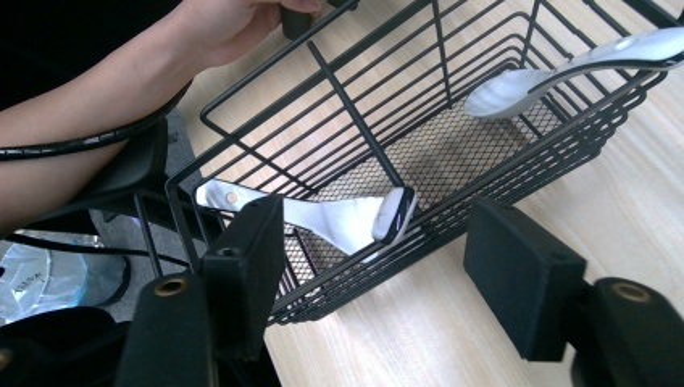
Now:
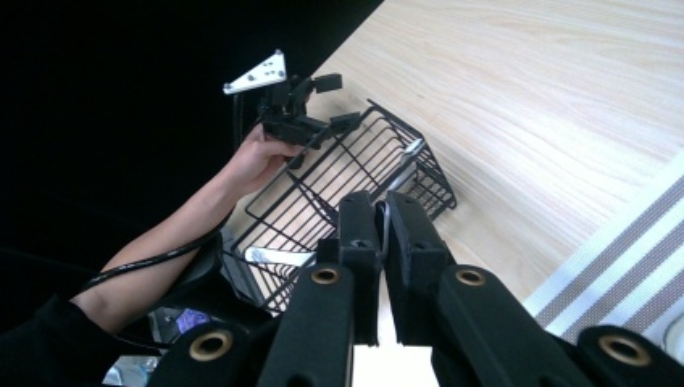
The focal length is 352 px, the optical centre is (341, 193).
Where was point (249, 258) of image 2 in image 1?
[201, 200]
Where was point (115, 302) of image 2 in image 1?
out of view
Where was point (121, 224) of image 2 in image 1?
[41, 70]
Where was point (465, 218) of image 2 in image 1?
[583, 186]
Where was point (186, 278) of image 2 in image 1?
[103, 183]
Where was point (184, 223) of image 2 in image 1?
[98, 97]
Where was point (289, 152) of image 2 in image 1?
[296, 4]
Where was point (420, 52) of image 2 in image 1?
out of view
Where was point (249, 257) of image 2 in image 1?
[202, 198]
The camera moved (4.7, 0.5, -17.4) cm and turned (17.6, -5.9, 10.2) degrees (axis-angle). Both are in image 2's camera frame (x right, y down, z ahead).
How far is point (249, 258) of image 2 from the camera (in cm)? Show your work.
In image 1: (201, 200)
Lens distortion: small
With the camera's turn undone = (201, 200) rotated by (-17.6, 5.9, -10.2) degrees = (247, 333)
Disparity in y = 333 - 258 = 75 px
Pixels from centre = 333 - 193 = 140 px
Depth = (focal length * move down - pixels from centre * move ahead) / disparity = (352 * 0.5 - 140 * (-17.4)) / 75 = (176 - (-2436)) / 75 = 2612 / 75 = 34.8 cm
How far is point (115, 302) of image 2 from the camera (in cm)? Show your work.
In image 1: out of view, so can't triangulate
Depth by eye: about 46.2 cm
